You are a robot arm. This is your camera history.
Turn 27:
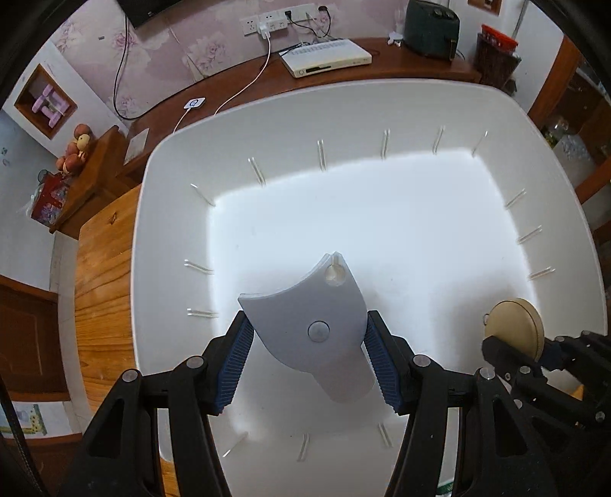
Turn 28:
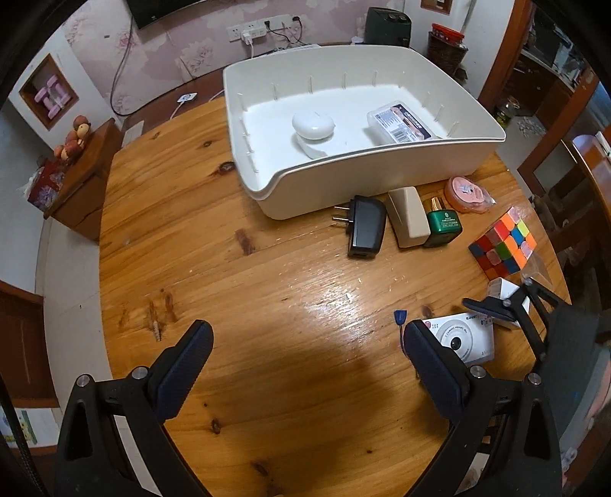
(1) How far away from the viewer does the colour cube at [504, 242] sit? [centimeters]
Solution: 16.6 centimeters
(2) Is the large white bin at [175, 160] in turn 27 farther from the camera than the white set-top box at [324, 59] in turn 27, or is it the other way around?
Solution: The white set-top box
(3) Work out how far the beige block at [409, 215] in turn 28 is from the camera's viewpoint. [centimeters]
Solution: 19.5 centimeters
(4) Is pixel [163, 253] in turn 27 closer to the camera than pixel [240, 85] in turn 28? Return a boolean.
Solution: True
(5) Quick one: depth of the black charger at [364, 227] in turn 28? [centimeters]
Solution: 20.9 centimeters
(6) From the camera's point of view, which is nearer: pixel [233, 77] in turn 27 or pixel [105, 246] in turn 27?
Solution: Pixel [105, 246] in turn 27
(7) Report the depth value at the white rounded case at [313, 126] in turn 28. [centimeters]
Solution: 23.6 centimeters
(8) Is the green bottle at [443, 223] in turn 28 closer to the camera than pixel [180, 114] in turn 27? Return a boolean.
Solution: True
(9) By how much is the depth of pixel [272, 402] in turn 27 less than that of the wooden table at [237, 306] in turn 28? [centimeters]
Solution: 6.2 centimeters
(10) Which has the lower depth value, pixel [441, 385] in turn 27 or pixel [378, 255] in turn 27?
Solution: Pixel [441, 385] in turn 27
